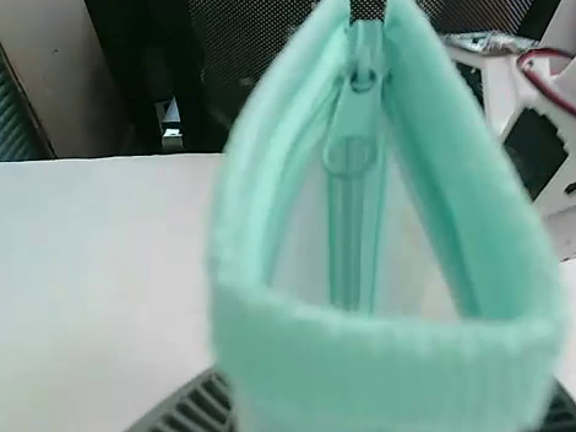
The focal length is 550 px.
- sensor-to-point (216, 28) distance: 60.0cm
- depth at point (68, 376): 30.6cm
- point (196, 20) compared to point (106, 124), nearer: point (196, 20)
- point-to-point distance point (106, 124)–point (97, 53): 16.7cm
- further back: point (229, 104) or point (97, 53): point (97, 53)
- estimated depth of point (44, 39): 110.5cm
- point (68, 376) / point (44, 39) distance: 97.0cm
